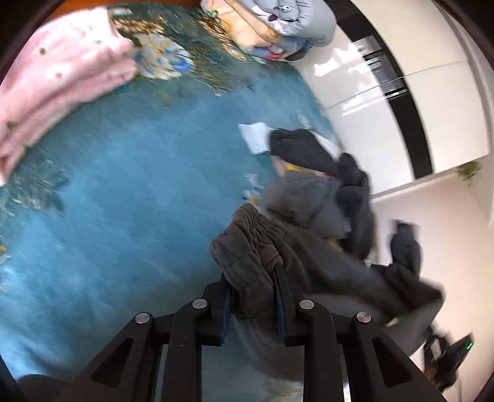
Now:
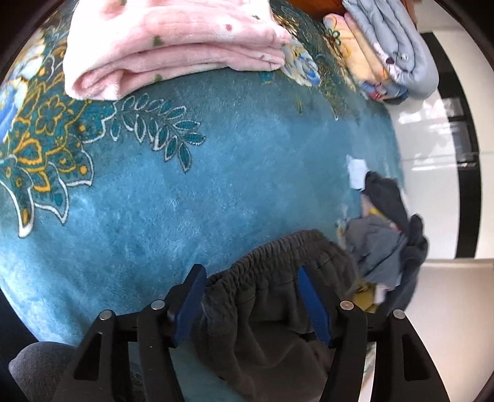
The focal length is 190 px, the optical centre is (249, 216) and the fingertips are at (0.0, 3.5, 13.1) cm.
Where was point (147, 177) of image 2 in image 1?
[38, 234]
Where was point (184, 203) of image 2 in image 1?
[68, 242]
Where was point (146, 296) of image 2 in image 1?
[71, 329]
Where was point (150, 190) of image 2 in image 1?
[43, 243]
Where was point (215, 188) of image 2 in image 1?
[88, 218]
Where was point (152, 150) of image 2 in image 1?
[34, 210]
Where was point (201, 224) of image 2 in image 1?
[87, 254]
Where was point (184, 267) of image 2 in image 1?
[88, 295]
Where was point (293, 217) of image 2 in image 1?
[180, 210]
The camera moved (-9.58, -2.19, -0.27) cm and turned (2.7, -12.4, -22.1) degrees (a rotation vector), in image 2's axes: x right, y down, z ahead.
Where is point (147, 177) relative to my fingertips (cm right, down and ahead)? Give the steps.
In image 1: (38, 234)
Lens distortion: too large to triangulate
Depth by eye ≈ 14.7 cm
Right of the camera ≈ -9.0 cm
Down from the camera ≈ -3.4 cm
From the fingertips = (right, down, depth) - fingertips = (-9.0, -3.4, 14.7) - (0.0, 3.5, 13.1) = (-9.0, -6.9, 1.6) cm
Between the fingers? no
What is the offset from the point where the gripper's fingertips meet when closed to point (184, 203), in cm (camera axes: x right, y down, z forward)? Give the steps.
In image 1: (68, 242)
Lens distortion: too large to triangulate
Depth by eye ≈ 16.9 cm
Right of the camera ≈ -6.1 cm
Down from the camera ≈ -1.2 cm
From the fingertips = (right, down, depth) - fingertips = (-6.1, -1.2, 16.9) - (0.0, 3.5, 13.1) = (-6.1, -4.7, 3.8) cm
Between the fingers? no
